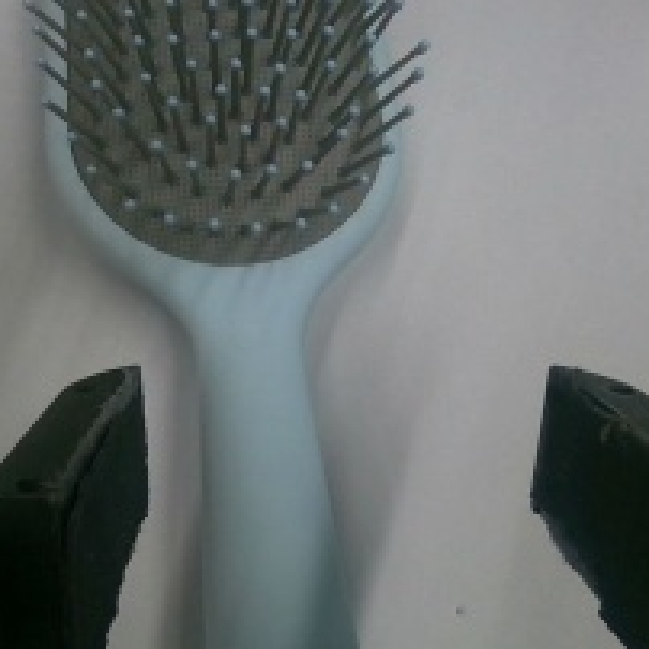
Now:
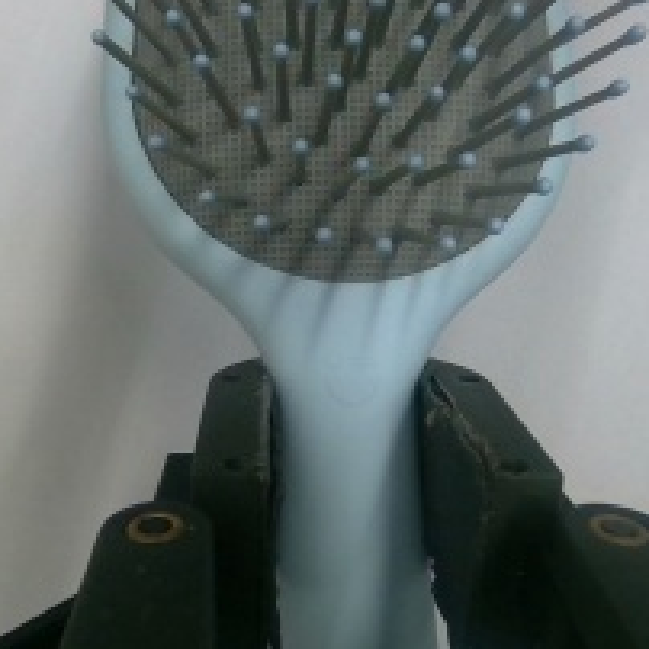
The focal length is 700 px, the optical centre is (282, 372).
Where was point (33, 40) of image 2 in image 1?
out of view
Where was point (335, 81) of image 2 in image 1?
moved
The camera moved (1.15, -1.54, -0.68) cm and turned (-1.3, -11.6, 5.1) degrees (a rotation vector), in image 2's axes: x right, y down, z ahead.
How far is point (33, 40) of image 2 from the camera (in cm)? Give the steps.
In image 1: out of view, so can't triangulate
Depth ≈ 17.9 cm
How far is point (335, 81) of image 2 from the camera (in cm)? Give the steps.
In image 1: it moved, so can't triangulate
Depth ≈ 7.9 cm
